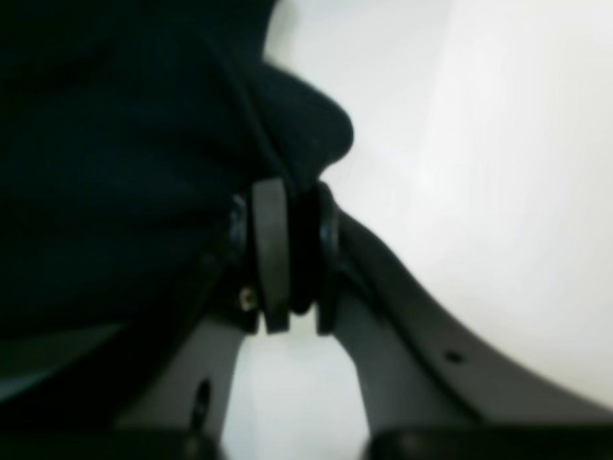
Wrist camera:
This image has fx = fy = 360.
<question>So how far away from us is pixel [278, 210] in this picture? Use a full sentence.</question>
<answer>Looking through the camera, pixel [278, 210] is about 0.102 m away.</answer>
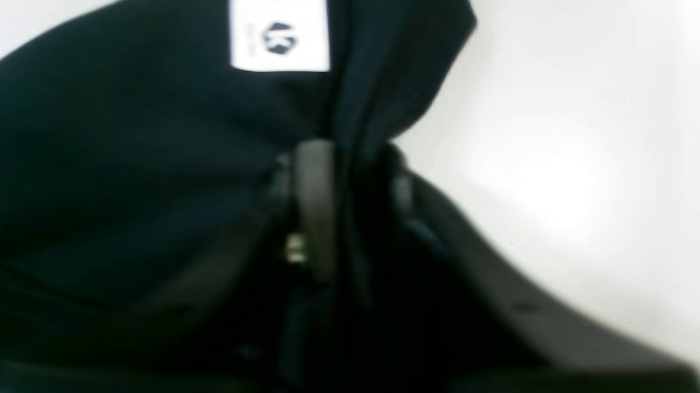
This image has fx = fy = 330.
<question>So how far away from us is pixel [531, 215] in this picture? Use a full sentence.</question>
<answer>Looking through the camera, pixel [531, 215] is about 0.099 m away.</answer>
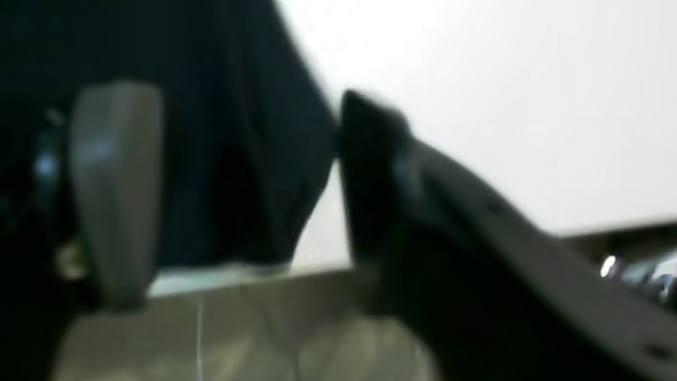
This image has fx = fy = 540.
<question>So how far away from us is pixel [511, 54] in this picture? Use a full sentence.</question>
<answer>Looking through the camera, pixel [511, 54] is about 0.207 m away.</answer>
